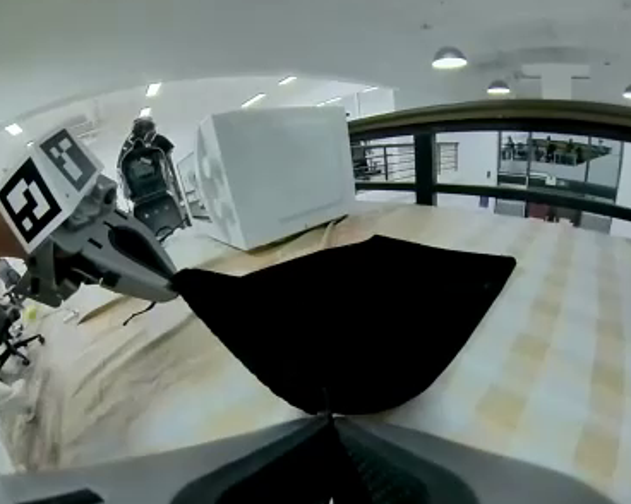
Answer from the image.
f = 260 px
The surface at x=532, y=239 — depth? 35.6 cm
The surface at x=534, y=381 — depth? 13.3 cm
The surface at x=463, y=115 — depth? 58.8 cm
The surface at x=237, y=72 — depth? 282.6 cm
The surface at x=249, y=268 — depth? 42.1 cm
The surface at x=369, y=156 — depth? 500.2 cm
Work out how far the surface at x=463, y=422 is from the camera's viewpoint. 12.3 cm
